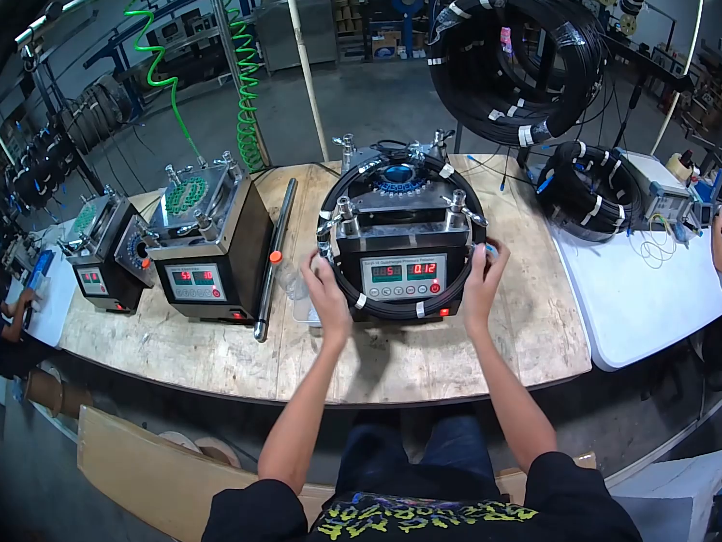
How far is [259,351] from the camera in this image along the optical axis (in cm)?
64.4

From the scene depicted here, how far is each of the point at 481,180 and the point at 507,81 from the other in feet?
1.063

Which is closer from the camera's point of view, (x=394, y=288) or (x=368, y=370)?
(x=394, y=288)

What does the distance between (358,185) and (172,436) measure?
1269mm

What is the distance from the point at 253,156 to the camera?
0.930m

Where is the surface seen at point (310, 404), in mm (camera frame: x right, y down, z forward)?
(-78, 199, 409)

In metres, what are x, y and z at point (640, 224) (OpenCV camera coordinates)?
(0.929, -0.140, 0.654)

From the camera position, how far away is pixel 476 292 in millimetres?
437

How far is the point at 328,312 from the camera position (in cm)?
47.2

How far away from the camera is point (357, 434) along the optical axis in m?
0.653

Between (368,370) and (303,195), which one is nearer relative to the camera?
(368,370)

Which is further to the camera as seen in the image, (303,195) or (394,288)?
(303,195)

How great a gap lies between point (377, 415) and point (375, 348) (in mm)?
244

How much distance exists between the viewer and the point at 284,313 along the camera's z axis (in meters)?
0.681

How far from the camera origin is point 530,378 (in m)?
0.529

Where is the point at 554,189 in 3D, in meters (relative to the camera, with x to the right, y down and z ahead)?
(0.573, -0.238, 0.724)

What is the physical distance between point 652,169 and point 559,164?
1.606 feet

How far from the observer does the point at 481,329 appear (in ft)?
1.442

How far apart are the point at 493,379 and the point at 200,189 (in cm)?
65.3

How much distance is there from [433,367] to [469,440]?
208 millimetres

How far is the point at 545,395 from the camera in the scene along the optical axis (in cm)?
107.2
